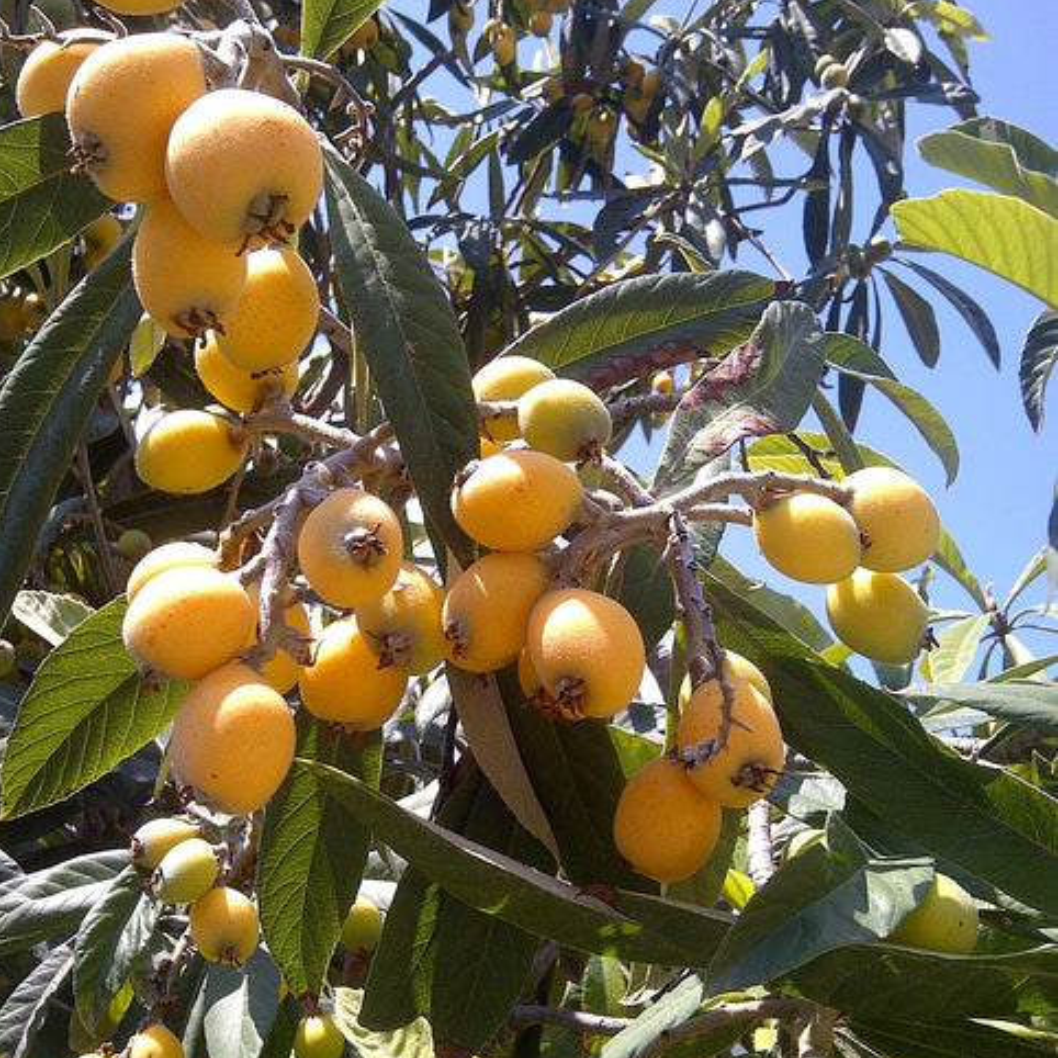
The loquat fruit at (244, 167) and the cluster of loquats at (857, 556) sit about 20.2 centimetres from each other.
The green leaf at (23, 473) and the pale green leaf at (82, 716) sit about 7.9 centimetres from each other.
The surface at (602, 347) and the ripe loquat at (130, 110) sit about 20.3 centimetres from each other.
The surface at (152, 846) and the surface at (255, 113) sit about 36.8 centimetres from each other.
